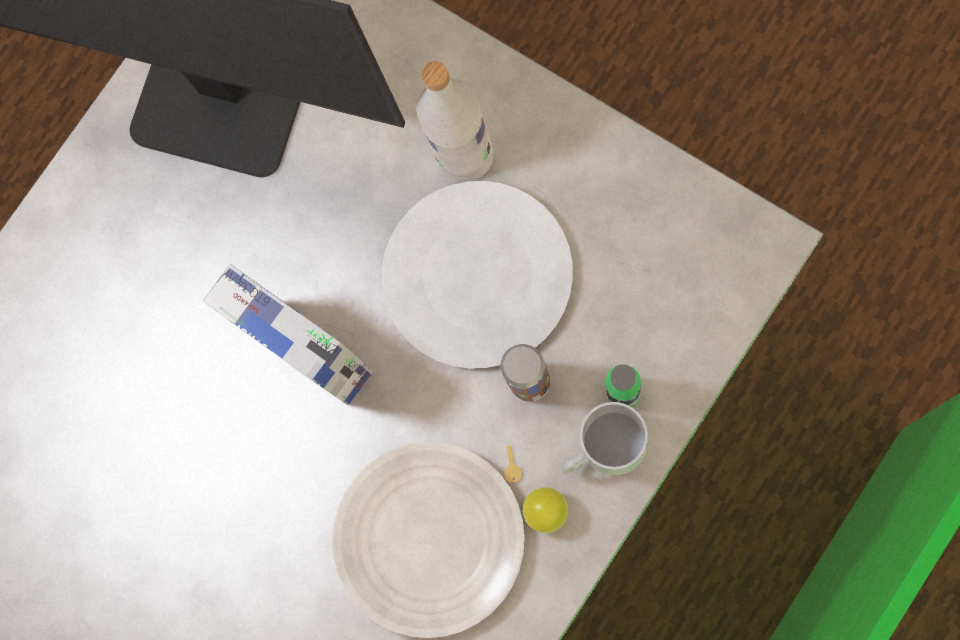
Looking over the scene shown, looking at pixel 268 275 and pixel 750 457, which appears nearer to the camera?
pixel 268 275

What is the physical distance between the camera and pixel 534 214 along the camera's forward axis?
1857 mm

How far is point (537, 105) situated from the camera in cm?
190.0

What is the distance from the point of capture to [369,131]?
191.8 centimetres

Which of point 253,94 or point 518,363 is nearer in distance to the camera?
point 518,363

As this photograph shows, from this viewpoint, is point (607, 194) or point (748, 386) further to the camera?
point (748, 386)

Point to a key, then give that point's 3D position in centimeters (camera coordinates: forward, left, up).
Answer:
[512, 469], at (180.6, -4.2, -19.1)

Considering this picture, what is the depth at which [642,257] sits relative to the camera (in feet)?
6.052

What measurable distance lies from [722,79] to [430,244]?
1131 mm

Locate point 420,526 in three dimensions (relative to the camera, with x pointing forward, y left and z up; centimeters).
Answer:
(180.3, 7.6, -26.3)

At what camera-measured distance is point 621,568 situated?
2628mm

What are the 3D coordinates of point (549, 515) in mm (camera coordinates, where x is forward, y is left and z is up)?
(1738, -85, -240)

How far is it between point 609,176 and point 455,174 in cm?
20.4

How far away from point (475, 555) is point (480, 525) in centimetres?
3.8

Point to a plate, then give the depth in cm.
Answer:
[428,540], 179.8 cm

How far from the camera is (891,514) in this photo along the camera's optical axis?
2.049 meters

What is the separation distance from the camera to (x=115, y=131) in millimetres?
1957

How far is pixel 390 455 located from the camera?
1806 mm

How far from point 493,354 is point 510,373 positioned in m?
0.132
